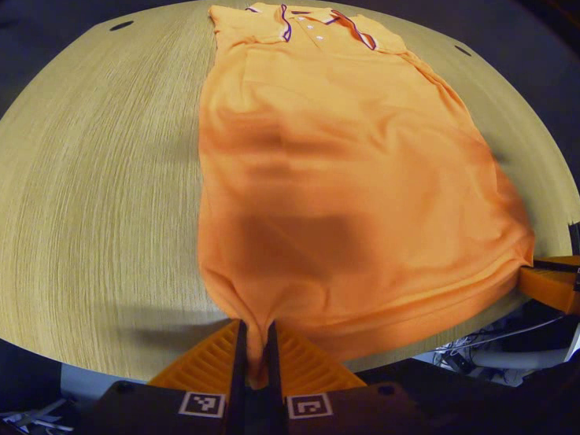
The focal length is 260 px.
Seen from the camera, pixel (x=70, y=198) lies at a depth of fourteen centimetres.
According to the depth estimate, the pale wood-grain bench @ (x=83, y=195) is fourteen centimetres from the camera.
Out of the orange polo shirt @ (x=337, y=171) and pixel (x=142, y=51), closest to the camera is the orange polo shirt @ (x=337, y=171).
